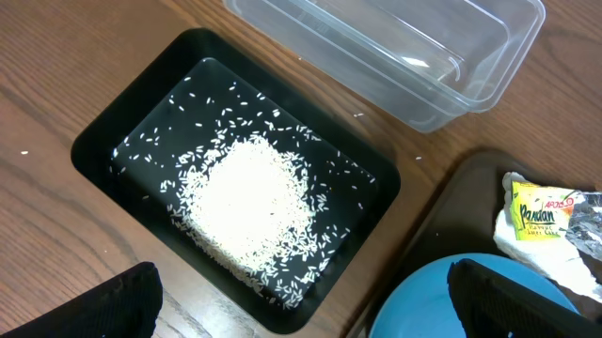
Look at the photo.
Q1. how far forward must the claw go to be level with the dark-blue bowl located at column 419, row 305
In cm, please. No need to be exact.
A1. 13 cm

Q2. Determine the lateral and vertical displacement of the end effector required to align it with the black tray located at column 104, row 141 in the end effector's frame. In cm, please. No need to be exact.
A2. 20 cm left and 4 cm down

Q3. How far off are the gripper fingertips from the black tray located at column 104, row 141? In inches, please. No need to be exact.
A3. 12 in

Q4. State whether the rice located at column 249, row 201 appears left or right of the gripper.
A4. left

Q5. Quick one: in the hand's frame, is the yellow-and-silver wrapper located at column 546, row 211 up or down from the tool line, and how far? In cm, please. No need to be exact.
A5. 9 cm down

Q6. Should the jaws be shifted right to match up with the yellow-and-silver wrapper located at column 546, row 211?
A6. yes

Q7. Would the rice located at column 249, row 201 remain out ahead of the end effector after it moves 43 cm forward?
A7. no

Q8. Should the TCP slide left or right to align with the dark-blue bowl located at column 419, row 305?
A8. right

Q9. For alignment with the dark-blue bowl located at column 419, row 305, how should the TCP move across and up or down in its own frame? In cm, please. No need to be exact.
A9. 11 cm right and 17 cm down

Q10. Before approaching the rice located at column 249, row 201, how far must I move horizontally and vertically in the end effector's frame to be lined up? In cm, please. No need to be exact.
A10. 6 cm left and 10 cm down

